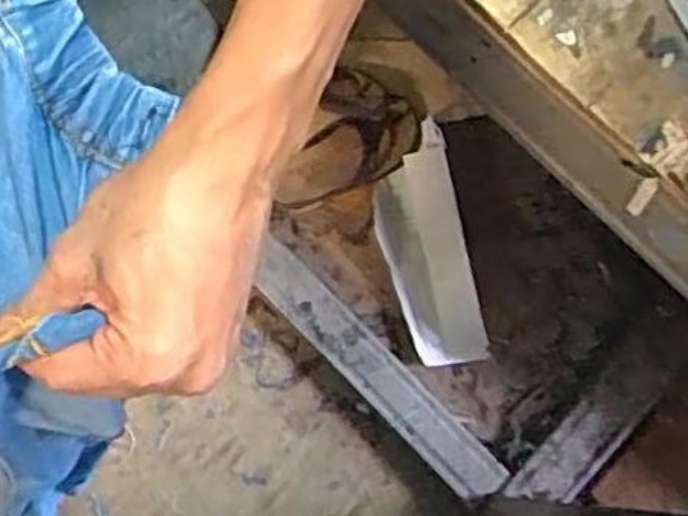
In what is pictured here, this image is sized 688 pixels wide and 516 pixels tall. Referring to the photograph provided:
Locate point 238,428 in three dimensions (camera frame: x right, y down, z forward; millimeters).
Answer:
(-152, 229, 1213)

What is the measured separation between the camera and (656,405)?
126.6cm

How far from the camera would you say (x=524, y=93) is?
0.513 metres

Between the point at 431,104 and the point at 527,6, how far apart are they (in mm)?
935

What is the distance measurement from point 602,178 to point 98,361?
0.313m

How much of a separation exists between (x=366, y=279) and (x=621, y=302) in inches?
13.49

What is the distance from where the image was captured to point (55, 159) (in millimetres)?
349

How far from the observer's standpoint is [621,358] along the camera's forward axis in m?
1.293

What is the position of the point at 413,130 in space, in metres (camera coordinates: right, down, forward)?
(0.092, -0.190, 1.306)

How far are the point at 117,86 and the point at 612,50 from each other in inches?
10.40

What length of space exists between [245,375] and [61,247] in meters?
0.921

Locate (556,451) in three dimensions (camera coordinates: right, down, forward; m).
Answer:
(0.266, 0.250, 1.272)

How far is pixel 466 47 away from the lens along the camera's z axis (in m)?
0.529

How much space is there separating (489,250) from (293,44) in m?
1.064

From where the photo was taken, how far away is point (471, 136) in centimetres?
139.4

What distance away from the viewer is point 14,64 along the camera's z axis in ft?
1.108

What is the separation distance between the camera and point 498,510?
1223 mm

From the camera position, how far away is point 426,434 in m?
1.230
